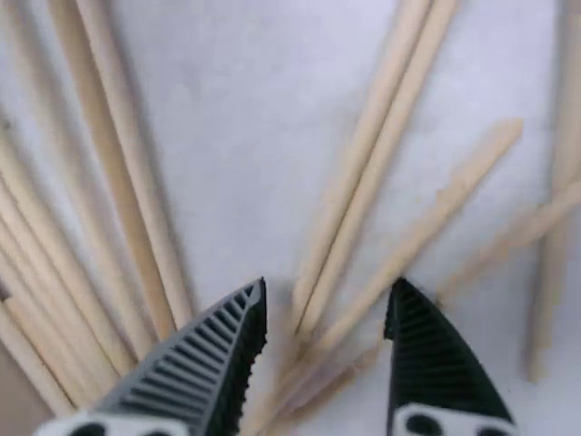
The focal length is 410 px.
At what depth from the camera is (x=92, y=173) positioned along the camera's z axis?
123 mm

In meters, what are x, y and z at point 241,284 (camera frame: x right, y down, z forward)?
(-0.016, 0.022, 0.135)

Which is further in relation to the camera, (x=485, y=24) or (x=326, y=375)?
(x=326, y=375)

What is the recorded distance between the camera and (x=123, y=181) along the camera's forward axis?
4.85 inches

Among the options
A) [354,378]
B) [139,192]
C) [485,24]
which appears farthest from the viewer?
[354,378]

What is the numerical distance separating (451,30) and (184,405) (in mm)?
107

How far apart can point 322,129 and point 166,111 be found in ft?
0.144

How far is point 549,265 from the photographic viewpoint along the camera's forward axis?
0.412 ft

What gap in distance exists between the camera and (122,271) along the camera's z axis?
134 millimetres

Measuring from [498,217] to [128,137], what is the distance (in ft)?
0.362

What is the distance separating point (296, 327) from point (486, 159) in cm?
7.9

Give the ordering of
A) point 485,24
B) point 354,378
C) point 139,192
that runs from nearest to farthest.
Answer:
point 485,24 → point 139,192 → point 354,378

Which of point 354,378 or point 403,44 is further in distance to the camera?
point 354,378

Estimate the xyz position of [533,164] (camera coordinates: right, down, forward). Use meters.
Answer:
(0.067, -0.015, 0.114)

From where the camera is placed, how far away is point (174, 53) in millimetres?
109

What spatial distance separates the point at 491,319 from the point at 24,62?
0.160 metres

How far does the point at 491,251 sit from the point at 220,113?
0.091 m

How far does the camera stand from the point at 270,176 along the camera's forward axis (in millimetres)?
122

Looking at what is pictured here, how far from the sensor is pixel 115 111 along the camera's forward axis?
0.116 meters

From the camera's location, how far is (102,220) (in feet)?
0.423

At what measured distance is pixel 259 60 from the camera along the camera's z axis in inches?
4.33

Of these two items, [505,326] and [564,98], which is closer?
[564,98]

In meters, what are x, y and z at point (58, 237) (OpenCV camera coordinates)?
(-0.073, 0.006, 0.130)
